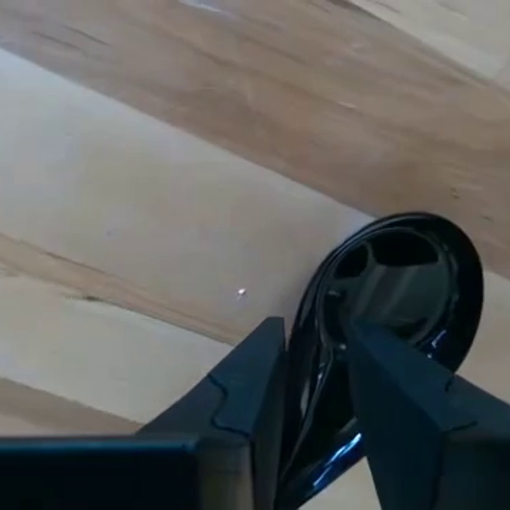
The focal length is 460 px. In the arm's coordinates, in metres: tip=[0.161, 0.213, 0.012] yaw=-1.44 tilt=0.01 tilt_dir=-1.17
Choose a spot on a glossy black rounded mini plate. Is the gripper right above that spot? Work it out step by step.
Glossy black rounded mini plate: at (400, 276)
Where the gripper would land: (316, 305)
Error right in the picture ≈ 0.024 m
Error up in the picture ≈ 0.006 m
Picture right, in the arm's axes = (cos(yaw), sin(yaw)) = (cos(-1.44), sin(-1.44)) = (0.130, -0.991)
Picture up, in the arm's axes = (-sin(yaw), cos(yaw)) = (0.991, 0.130)
Move = error right × picture right + error up × picture up = 0.024 × (0.130, -0.991) + 0.006 × (0.991, 0.130) = (0.009, -0.023) m
Target = tip + move = (0.161, 0.213) + (0.009, -0.023) = (0.170, 0.190) m
Distance to move = √(0.009² + (-0.023)²) = 0.025 m
Lined up (within 0.02 m)? 0.025 ≥ 0.02, so no
